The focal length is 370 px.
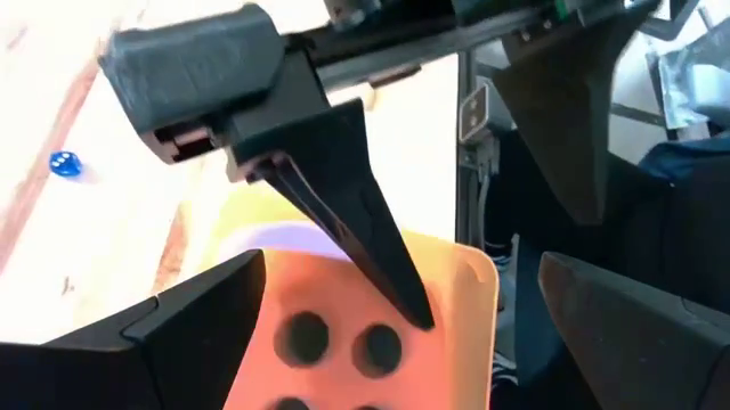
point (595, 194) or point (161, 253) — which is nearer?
point (595, 194)

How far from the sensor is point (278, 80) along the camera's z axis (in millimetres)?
89

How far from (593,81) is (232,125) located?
5.00 inches

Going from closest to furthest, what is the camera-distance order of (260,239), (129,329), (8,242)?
(129,329), (260,239), (8,242)

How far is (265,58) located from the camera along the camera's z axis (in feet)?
0.282

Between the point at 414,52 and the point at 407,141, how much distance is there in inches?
9.79

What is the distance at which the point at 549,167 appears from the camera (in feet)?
0.518

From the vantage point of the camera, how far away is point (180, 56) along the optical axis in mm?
79

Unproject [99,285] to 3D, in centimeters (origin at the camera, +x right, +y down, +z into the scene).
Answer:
(-18.5, 5.3, 25.2)

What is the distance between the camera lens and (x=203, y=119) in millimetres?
85

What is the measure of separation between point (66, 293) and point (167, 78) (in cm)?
24.7

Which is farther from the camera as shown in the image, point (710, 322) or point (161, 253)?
point (161, 253)

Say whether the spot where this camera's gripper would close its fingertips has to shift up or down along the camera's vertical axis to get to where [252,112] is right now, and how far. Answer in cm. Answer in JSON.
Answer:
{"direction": "up", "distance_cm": 4.2}

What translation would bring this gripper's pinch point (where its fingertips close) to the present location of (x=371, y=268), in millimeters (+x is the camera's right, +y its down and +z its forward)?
(-9, 1, 11)

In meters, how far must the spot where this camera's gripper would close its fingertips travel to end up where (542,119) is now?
0.095

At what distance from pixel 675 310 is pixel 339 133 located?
0.081 meters

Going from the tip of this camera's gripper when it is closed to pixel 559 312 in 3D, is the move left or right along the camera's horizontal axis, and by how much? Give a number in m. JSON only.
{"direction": "right", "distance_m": 0.040}

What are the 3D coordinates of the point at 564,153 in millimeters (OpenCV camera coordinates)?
(80, -23, 151)

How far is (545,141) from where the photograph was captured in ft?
0.510

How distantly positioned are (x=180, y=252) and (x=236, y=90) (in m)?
0.229

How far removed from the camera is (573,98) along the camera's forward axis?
0.461 ft

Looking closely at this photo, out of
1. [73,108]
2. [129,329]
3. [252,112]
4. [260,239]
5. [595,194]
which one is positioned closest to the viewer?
[129,329]

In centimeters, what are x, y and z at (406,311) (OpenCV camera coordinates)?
(1.3, 3.5, 12.5)

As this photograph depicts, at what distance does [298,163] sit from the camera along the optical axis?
0.312 feet

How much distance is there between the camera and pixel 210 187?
29.7cm

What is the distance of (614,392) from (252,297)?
3.42 inches

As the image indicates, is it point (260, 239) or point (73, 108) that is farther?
point (73, 108)
